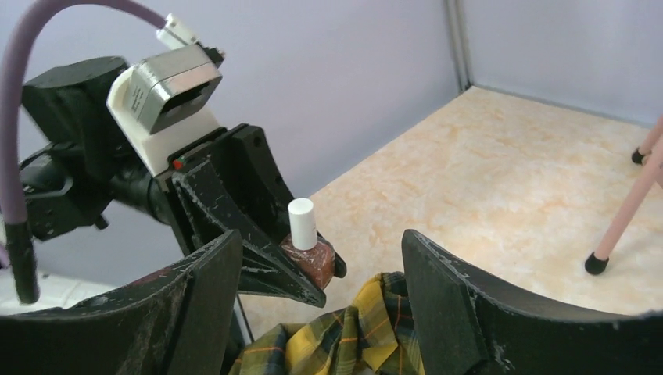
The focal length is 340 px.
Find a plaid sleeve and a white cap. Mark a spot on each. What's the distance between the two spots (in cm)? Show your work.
Plaid sleeve: at (360, 337), depth ≈ 39.4 cm
White cap: at (300, 207), depth ≈ 20.5 cm
Offset in the image plane ≈ 17.1 cm
Depth offset = 39.4 - 20.5 = 18.9 cm
Straight-line distance = √(offset in the image plane² + depth offset²) = √(17.1² + 18.9²) = 25.5 cm
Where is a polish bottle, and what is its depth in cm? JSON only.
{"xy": [309, 250], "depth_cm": 22.0}
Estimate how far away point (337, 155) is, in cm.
81.6
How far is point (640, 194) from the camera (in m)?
0.339
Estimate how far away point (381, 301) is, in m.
0.416
